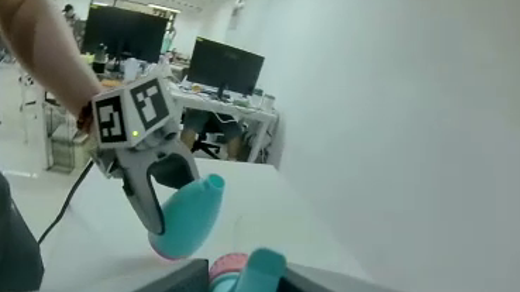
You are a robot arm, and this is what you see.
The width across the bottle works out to 72 millimeters.
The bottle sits 254 millimeters from the camera.
